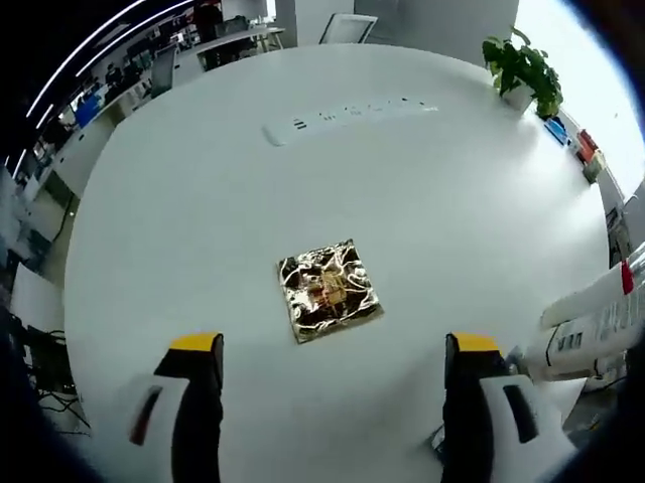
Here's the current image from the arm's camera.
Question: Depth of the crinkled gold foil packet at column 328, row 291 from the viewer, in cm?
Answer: 15.6 cm.

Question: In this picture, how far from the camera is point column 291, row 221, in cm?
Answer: 18.3 cm.

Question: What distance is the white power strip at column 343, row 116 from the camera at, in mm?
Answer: 263 mm.

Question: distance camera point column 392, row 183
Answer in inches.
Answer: 8.1 in.

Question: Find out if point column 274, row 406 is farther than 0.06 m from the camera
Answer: Yep.

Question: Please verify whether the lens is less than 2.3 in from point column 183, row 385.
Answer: Nope.

